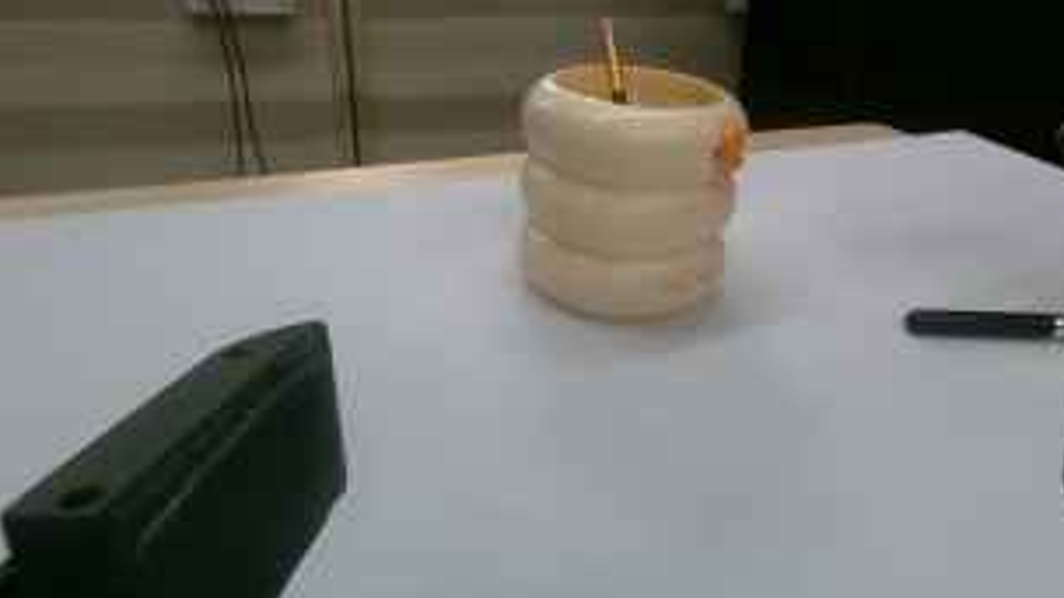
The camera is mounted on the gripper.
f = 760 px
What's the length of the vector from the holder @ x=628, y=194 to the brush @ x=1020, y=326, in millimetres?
206 mm
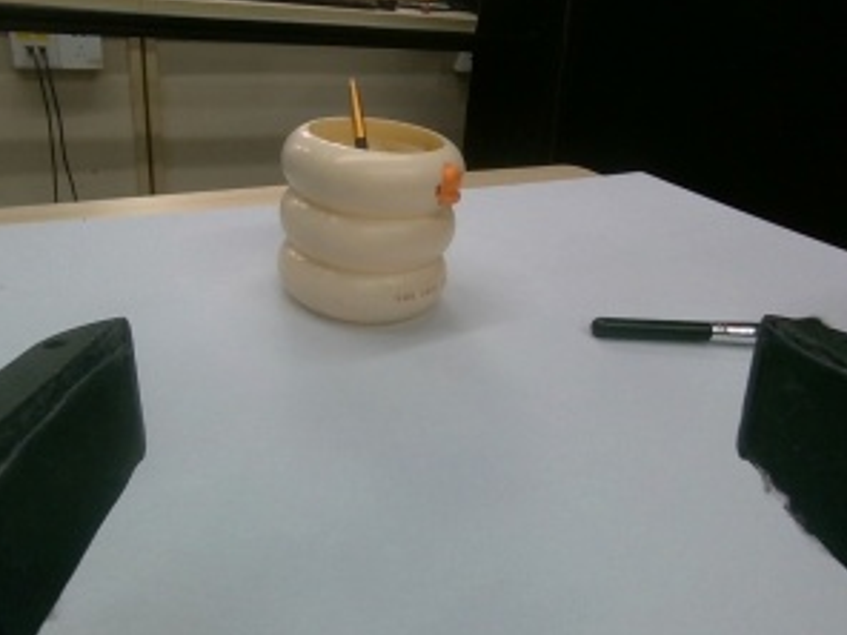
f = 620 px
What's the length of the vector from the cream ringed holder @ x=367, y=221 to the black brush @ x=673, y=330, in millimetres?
198 mm
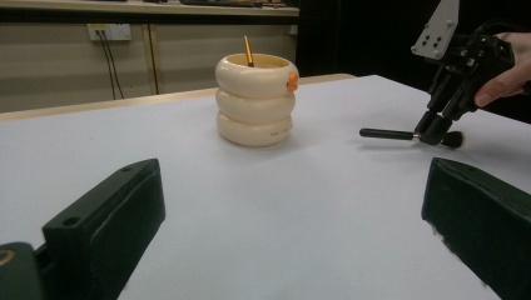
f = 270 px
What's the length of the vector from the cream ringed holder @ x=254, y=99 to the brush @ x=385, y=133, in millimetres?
182 mm
